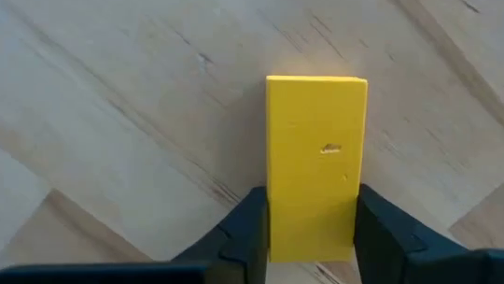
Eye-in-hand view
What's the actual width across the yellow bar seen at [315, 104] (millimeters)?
roughly 26 millimeters
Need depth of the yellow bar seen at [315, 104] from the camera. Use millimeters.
roughly 79 millimeters
